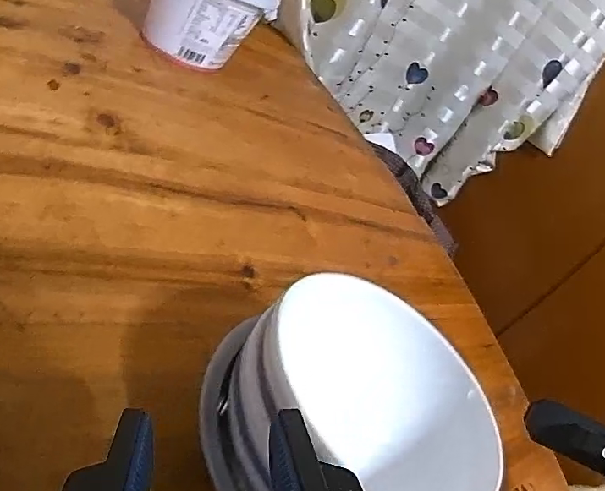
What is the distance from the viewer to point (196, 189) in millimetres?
327

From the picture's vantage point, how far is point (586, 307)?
36.81 inches

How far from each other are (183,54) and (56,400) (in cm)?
35.2

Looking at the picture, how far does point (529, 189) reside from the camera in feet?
3.438

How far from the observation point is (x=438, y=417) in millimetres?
205

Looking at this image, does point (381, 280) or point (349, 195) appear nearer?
point (381, 280)

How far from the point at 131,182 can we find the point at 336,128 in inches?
12.09

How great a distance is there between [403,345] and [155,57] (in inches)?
13.55

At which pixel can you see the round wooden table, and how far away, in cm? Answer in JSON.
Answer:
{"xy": [6, 166], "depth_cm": 24.3}

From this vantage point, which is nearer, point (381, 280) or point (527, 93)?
point (381, 280)

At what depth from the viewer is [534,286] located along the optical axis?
3.361 feet

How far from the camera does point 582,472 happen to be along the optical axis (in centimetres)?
88.1

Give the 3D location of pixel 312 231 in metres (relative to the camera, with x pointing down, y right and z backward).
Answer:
(-0.010, 0.007, -0.376)

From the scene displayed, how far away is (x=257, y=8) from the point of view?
0.428 meters

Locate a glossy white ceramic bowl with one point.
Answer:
[387,403]

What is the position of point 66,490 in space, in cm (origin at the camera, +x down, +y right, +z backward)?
(4.5, -4.2, -8.1)

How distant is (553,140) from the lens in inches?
39.38

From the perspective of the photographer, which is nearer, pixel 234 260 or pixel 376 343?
pixel 376 343

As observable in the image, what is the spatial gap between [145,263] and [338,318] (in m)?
0.113
